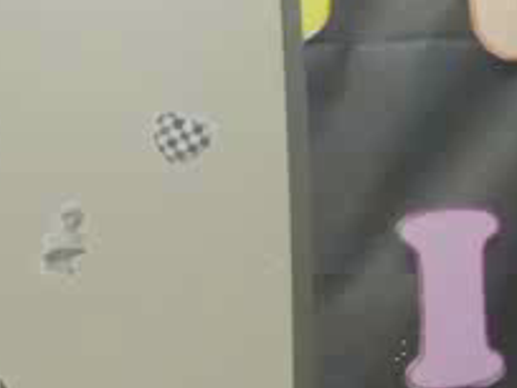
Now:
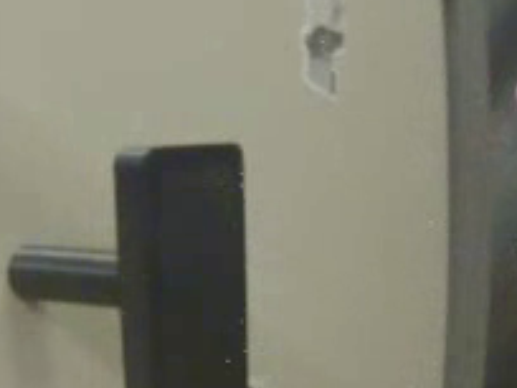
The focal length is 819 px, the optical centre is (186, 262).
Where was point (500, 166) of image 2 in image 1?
[381, 289]
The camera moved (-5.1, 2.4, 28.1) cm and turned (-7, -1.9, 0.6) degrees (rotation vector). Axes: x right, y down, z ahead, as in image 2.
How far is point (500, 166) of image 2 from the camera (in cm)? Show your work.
Same point in image 1: (381, 289)
Lens distortion: too large to triangulate
Estimated depth ≈ 95.5 cm
